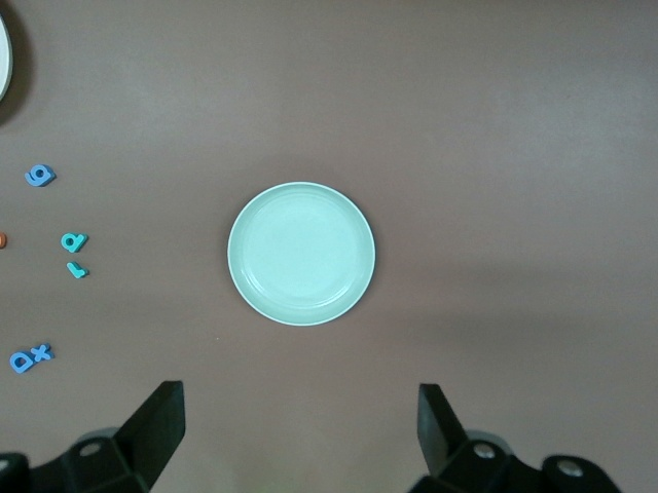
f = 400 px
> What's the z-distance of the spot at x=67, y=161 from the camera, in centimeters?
54
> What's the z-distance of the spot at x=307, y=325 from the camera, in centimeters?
56
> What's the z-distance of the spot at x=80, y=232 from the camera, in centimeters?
56
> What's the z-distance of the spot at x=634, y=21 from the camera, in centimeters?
50
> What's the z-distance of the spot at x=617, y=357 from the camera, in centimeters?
58
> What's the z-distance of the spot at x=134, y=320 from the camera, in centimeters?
59
